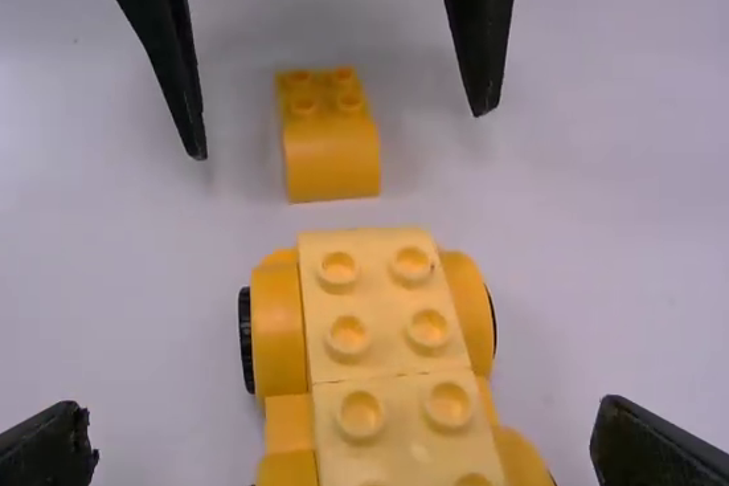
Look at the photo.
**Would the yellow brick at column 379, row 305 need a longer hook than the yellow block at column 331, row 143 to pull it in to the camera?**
No

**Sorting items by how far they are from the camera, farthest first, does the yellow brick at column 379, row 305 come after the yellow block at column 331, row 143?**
Yes

